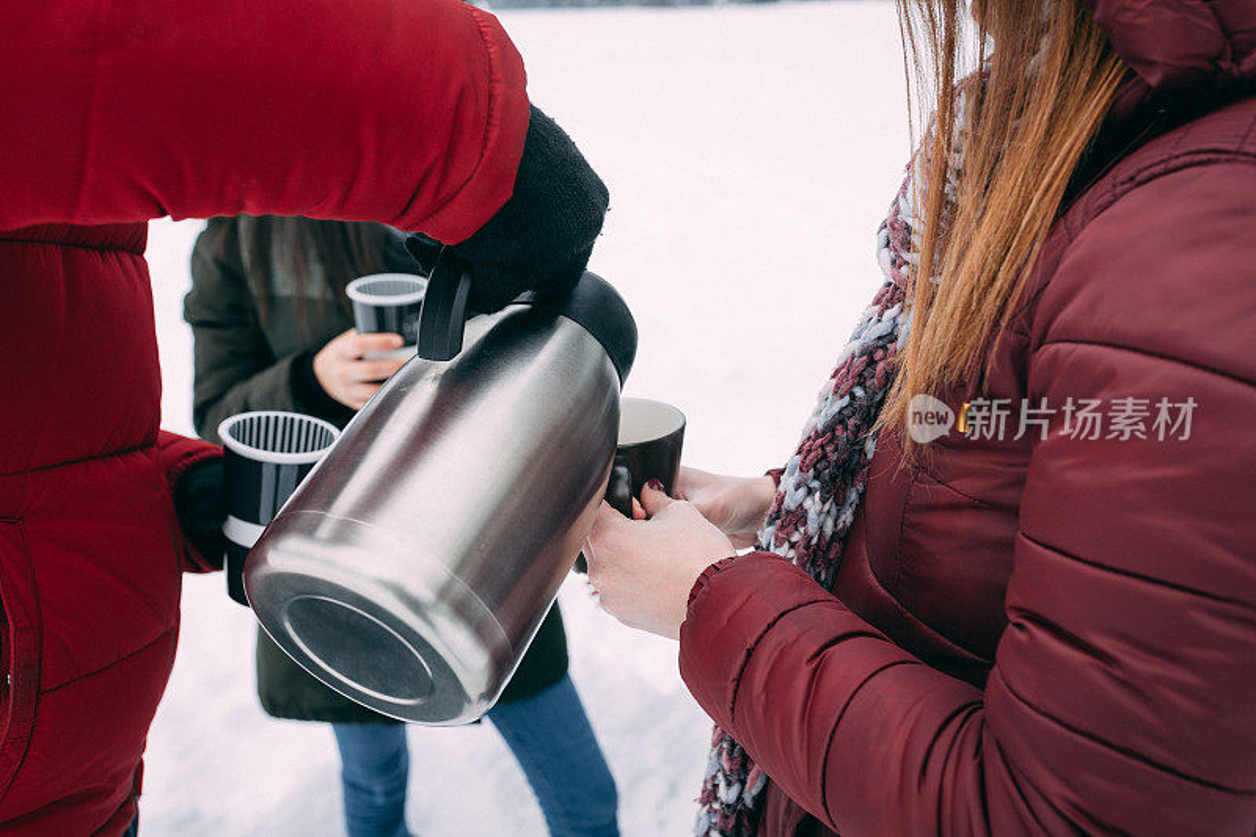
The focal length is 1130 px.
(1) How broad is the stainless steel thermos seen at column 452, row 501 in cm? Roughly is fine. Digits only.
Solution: 13
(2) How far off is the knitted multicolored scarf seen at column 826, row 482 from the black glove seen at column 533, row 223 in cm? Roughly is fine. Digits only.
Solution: 28
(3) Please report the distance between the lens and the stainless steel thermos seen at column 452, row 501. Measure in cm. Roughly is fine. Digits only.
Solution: 55
